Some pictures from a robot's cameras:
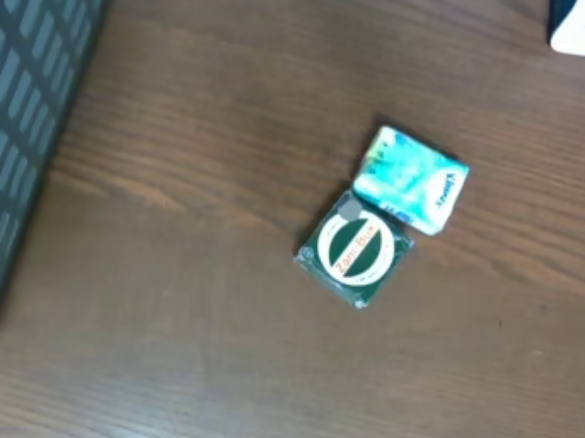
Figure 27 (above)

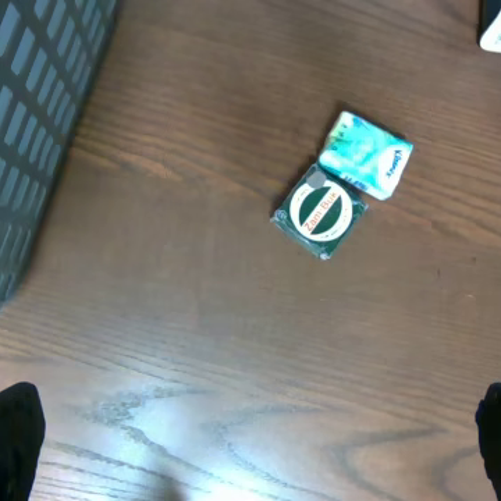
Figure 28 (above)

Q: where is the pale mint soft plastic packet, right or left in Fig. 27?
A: right
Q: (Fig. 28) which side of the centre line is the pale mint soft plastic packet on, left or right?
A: right
